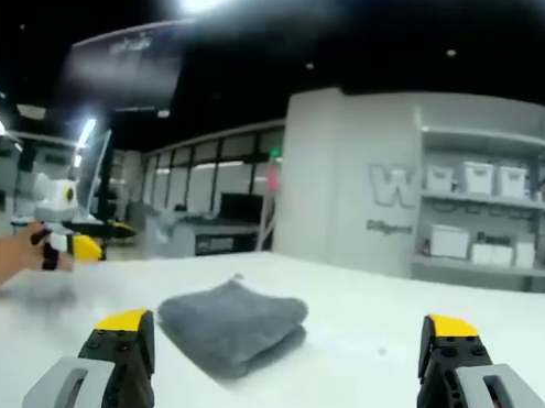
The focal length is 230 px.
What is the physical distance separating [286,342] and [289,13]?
8.322 feet

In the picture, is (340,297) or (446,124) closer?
(340,297)

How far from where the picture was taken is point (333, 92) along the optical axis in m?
2.81

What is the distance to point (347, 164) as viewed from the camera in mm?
2820

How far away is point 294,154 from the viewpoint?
301.2 cm

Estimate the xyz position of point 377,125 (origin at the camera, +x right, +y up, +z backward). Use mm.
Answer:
(1320, 1006, -2647)

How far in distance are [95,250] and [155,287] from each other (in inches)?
11.01

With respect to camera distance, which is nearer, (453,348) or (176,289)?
(453,348)

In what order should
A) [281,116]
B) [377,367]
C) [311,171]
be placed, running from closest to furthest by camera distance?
[377,367] → [311,171] → [281,116]

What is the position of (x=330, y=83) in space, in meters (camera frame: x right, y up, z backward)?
(0.778, 1.655, -2.805)

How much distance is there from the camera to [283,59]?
2.54m

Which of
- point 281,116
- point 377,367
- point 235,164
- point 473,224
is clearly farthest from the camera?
point 235,164

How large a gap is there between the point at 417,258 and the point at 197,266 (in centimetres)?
181.8

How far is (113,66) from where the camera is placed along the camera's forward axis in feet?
1.71

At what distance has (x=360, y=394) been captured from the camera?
19.3 centimetres

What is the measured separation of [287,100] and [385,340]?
11.656 ft

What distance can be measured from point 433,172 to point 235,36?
2.54 m

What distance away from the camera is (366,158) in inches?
106.03

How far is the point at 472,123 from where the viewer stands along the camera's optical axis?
1.89 meters

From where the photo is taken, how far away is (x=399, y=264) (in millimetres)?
2326

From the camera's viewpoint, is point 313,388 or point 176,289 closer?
point 313,388

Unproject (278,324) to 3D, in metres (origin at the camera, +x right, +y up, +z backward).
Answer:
(0.007, -0.164, -0.286)

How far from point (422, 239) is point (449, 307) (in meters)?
2.05
